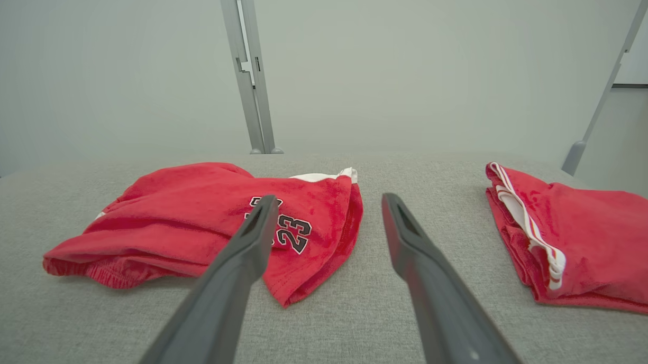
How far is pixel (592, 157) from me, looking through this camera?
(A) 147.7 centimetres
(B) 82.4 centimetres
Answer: (B)
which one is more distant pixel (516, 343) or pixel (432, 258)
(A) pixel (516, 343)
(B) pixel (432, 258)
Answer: (A)
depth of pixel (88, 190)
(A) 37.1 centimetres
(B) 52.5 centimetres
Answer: (A)
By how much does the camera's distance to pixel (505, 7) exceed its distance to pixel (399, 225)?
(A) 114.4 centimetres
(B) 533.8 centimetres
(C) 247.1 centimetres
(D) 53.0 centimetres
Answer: (D)
